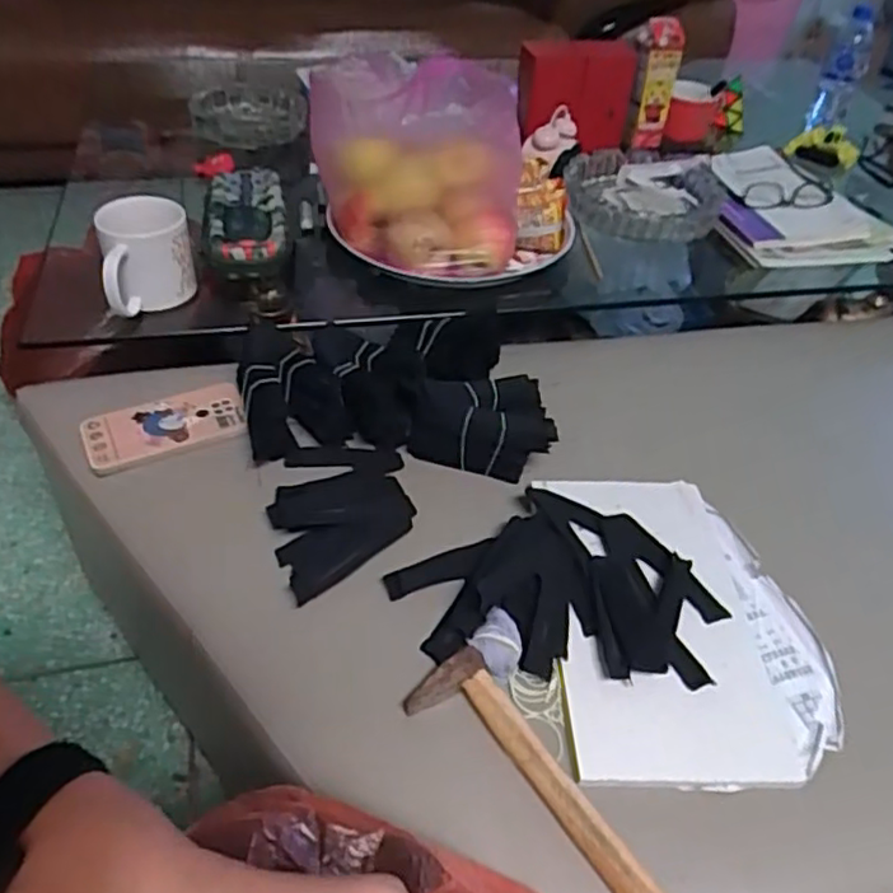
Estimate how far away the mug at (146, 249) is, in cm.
81.2
